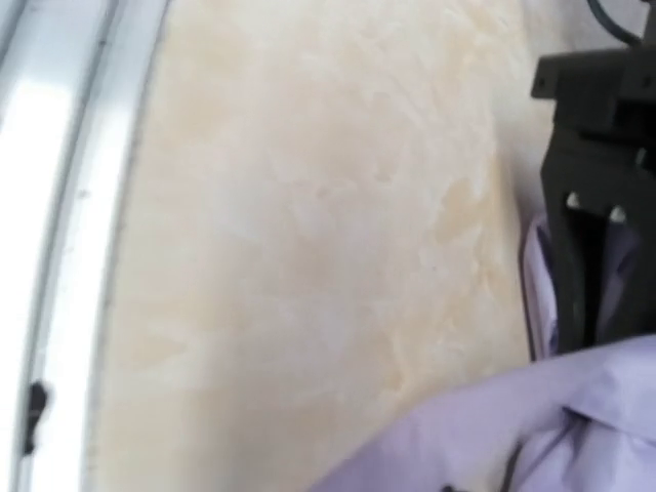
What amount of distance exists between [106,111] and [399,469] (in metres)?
0.134

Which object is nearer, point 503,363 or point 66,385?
point 66,385

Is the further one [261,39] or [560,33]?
[560,33]

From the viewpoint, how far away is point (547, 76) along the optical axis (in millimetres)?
146

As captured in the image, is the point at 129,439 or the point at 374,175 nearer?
the point at 129,439

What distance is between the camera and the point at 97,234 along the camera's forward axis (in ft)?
0.448

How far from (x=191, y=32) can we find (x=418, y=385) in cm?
13.6

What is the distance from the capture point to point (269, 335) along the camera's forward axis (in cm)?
14.7

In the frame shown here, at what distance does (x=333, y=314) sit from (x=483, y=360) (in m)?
0.056

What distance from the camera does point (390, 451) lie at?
0.144 m

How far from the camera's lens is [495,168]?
0.635ft

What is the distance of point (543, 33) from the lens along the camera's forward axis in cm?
23.0

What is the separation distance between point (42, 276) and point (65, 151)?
0.036 metres

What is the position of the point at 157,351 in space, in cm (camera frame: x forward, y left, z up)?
(13.5, 4.4, -2.8)

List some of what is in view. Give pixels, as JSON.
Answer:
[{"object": "lavender band", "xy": [533, 410]}]

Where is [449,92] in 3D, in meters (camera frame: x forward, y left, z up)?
(0.195, -0.049, 0.059)

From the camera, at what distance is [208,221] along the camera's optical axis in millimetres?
149

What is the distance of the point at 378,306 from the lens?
0.161 m
